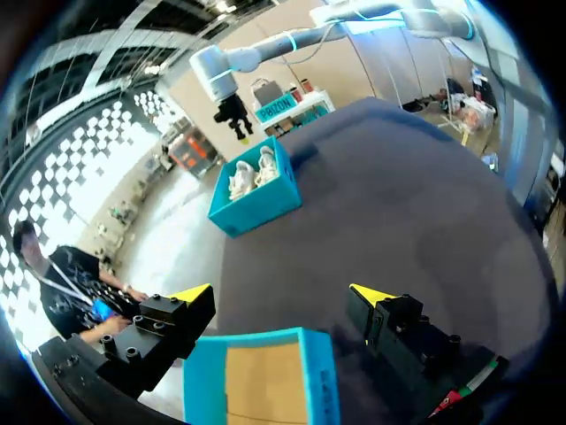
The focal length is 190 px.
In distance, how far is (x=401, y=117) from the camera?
2.054ft

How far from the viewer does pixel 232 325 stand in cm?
45.9

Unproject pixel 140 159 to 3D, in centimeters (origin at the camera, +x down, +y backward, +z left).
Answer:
(-238.2, -588.2, 588.1)

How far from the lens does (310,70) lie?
5.430ft

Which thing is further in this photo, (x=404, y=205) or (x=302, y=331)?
(x=404, y=205)

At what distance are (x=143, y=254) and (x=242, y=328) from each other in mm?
4539

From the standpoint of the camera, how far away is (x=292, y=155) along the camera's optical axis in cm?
87.3

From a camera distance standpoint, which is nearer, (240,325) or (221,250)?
(240,325)

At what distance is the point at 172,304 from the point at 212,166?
4739mm

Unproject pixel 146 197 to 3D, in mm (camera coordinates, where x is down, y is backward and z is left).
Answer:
(-821, -6461, 5780)

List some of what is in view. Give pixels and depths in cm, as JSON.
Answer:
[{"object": "empty box", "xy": [261, 372], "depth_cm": 32.7}]

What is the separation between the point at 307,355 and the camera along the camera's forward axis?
213 millimetres

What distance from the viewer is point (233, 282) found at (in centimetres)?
56.3

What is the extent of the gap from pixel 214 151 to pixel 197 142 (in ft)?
1.936

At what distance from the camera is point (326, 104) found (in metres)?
1.584

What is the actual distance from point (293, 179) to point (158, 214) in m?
5.423

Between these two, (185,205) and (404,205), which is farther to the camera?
(185,205)

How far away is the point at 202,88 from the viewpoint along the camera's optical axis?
1922mm
